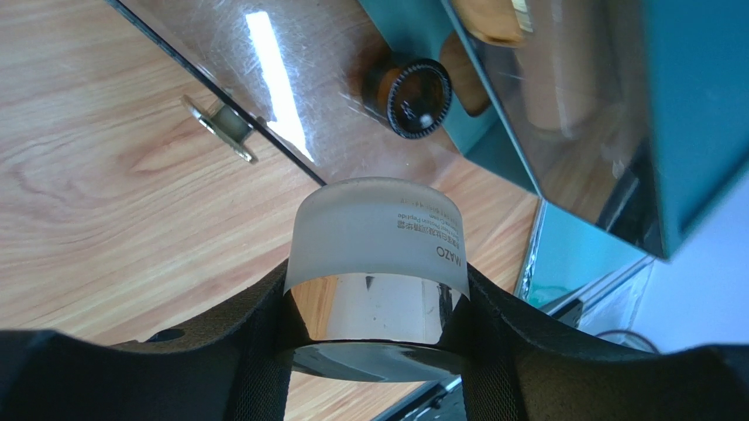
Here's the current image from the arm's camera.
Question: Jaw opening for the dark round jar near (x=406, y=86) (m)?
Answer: 0.054

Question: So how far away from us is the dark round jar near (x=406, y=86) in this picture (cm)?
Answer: 21.5

